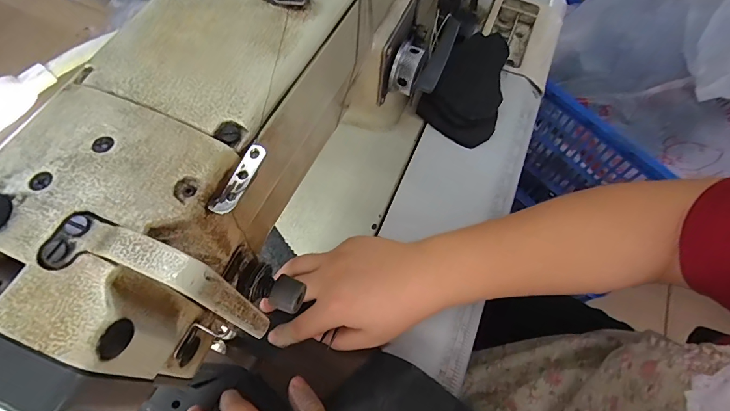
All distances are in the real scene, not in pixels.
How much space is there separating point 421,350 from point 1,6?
198.1 centimetres

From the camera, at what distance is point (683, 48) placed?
702mm

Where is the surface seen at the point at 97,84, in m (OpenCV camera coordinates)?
(-0.109, -0.049, 0.157)

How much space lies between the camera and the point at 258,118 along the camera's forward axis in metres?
0.16

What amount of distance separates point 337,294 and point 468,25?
416 millimetres

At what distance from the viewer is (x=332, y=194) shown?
399mm

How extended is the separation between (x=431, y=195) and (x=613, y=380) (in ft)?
0.76

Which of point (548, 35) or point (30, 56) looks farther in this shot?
point (30, 56)

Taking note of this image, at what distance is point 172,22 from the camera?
172mm

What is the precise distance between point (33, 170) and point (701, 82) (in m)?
0.79

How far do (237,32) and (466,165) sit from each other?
12.19 inches

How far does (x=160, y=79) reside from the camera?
0.521 feet

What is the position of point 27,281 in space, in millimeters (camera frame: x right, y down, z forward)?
(-105, 24, 120)

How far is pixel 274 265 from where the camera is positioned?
14.26 inches

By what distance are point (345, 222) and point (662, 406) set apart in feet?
0.92

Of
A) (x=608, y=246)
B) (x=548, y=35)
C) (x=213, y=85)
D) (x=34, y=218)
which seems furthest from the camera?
(x=548, y=35)

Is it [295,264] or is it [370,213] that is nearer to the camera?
[295,264]

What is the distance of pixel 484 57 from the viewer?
462 millimetres

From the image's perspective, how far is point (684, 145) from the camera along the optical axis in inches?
27.92

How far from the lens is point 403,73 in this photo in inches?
11.10

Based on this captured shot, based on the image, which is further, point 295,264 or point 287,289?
point 295,264

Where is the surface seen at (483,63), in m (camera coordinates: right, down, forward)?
(0.141, -0.168, 0.458)

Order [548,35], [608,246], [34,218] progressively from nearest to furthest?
[34,218] → [608,246] → [548,35]
